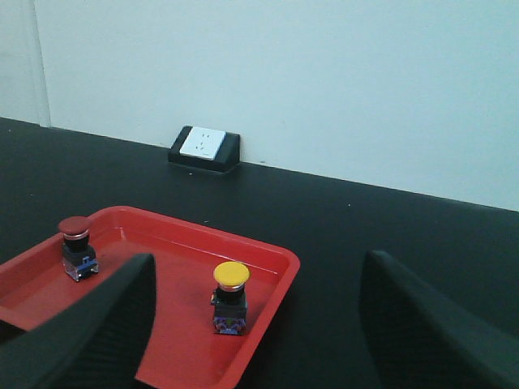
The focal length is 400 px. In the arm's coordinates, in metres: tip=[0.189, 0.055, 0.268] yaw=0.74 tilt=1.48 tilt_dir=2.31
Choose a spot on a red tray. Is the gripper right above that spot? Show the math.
Red tray: at (184, 356)
Going straight down, the gripper lands: below the image
Gap right in the image ≈ -0.057 m
Gap up in the image ≈ 0.200 m
Image right, in the arm's axes = (cos(yaw), sin(yaw)) = (cos(0.74), sin(0.74)) = (0.738, 0.674)
Image up, in the arm's axes = (-sin(yaw), cos(yaw)) = (-0.674, 0.738)
Move = gap right · image right + gap up · image up = -0.057 · (0.738, 0.674) + 0.200 · (-0.674, 0.738) = (-0.177, 0.109) m
Target = tip + move = (0.189, 0.055) + (-0.177, 0.109) = (0.012, 0.164) m
Length of the move = √((-0.177)² + 0.109²) = 0.208 m
Lined up (within 0.02 m)? 0.208 ≥ 0.02, so no
